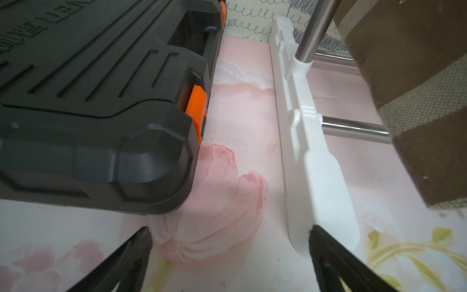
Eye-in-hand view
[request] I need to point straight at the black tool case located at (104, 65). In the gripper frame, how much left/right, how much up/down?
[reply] Left by 3.8 inches, up by 3.2 inches
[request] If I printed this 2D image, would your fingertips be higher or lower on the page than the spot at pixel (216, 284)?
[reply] Higher
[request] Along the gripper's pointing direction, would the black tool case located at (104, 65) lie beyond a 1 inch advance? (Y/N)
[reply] Y
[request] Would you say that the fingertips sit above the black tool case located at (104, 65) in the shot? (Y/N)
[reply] N
